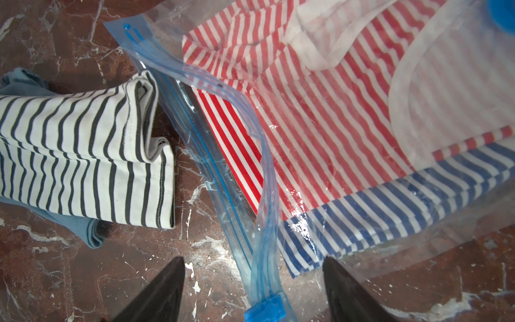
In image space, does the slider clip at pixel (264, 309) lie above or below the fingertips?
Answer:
below
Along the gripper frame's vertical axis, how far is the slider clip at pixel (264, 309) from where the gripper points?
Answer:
down by 6.5 centimetres
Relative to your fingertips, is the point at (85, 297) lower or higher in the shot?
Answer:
lower
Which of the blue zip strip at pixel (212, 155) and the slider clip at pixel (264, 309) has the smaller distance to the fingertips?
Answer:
slider clip
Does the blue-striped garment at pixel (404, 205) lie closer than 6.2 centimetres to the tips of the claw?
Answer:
no
